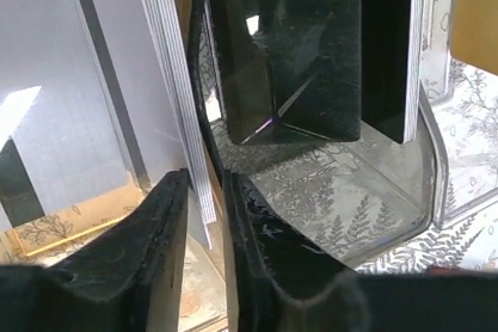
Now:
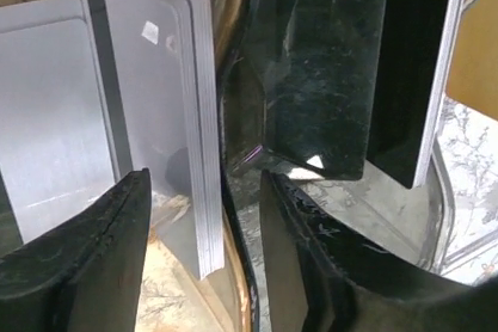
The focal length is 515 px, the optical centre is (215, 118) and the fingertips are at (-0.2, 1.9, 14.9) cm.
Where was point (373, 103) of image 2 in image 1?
[361, 63]
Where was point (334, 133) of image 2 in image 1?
[328, 96]
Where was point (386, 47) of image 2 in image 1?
[366, 6]
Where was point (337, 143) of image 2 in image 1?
[332, 106]
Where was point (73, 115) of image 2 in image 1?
[75, 92]
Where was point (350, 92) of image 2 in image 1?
[338, 54]
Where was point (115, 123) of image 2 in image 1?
[114, 99]
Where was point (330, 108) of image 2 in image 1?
[319, 71]
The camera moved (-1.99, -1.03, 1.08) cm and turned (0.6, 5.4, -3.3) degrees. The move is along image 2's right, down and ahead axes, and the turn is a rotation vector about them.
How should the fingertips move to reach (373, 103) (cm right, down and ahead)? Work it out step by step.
In image 1: (361, 63)
Lens distortion: small
Corrected for the turn = (361, 63) rotated by (-0.6, -5.4, 3.3) degrees = (312, 77)
Shift in x = 312 - 373 = -61 px
Pixels from centre = 312 - 215 = 97 px
Depth = (focal length * move right - pixels from centre * move ahead) / shift = (515 * (-1.99) - 97 * 1.08) / (-61) = (-1024.85 - 104.76) / (-61) = -1129.61 / (-61) = 18.5 cm
Right of the camera = (x - centre x) * depth / focal length = (373 - 215) * 18.5 / 515 = 5.7 cm
Down from the camera = (y - centre y) * depth / focal length = (103 - 118) * 18.5 / 515 = -0.5 cm
From the fingertips = (right, down, depth) - fingertips = (5.7, -0.5, 18.5) - (-0.2, 1.9, 14.9) = (5.9, -2.4, 3.6) cm
Would closing now pinch that exact spot? no
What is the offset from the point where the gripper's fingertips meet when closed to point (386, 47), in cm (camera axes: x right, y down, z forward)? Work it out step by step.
In image 1: (366, 6)
Lens distortion: small
Corrected for the turn = (366, 6) rotated by (-0.6, -5.4, 3.3) degrees = (320, 21)
Shift in x = 320 - 386 = -66 px
Pixels from centre = 320 - 215 = 105 px
Depth = (focal length * move right - pixels from centre * move ahead) / shift = (515 * (-1.99) - 105 * 1.08) / (-66) = (-1024.85 - 113.4) / (-66) = -1138.25 / (-66) = 17.2 cm
Right of the camera = (x - centre x) * depth / focal length = (386 - 215) * 17.2 / 515 = 5.7 cm
Down from the camera = (y - centre y) * depth / focal length = (47 - 118) * 17.2 / 515 = -2.4 cm
From the fingertips = (right, down, depth) - fingertips = (5.7, -2.4, 17.2) - (-0.2, 1.9, 14.9) = (5.9, -4.3, 2.3) cm
Would closing now pinch that exact spot? no
